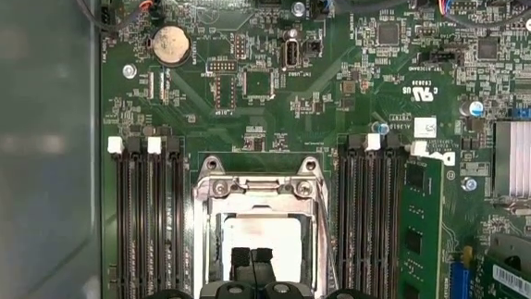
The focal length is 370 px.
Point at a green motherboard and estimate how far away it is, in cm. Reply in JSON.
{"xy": [406, 103], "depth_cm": 20.9}
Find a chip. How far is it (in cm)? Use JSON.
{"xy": [388, 30], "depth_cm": 20.7}
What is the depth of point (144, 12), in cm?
20.4
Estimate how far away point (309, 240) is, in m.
0.20
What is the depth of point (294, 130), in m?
0.21
